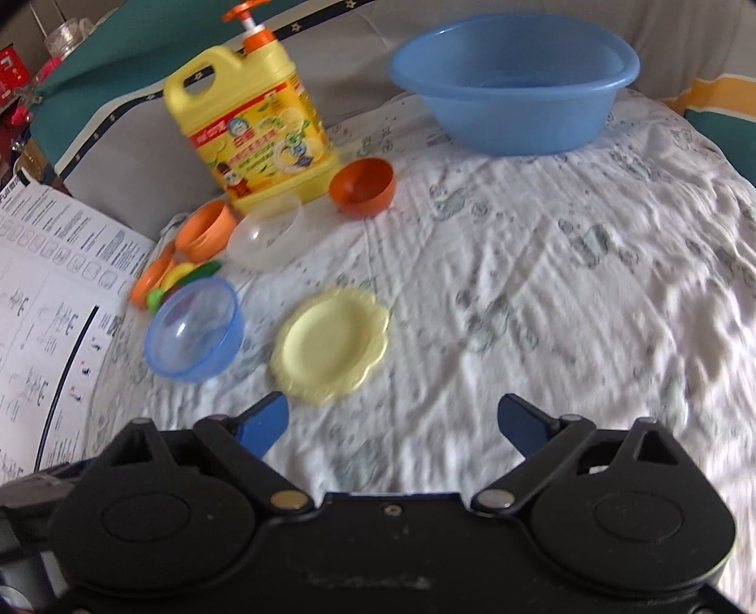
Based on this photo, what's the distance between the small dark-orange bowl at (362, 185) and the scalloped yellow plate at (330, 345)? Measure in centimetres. 17.3 cm
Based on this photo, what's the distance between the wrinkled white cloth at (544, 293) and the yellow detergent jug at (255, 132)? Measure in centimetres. 32.6 cm
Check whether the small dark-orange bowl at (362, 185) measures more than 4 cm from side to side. yes
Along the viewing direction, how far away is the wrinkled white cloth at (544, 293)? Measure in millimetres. 223 mm
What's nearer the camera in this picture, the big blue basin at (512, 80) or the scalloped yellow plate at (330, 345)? the scalloped yellow plate
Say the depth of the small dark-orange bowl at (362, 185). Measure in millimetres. 341 mm
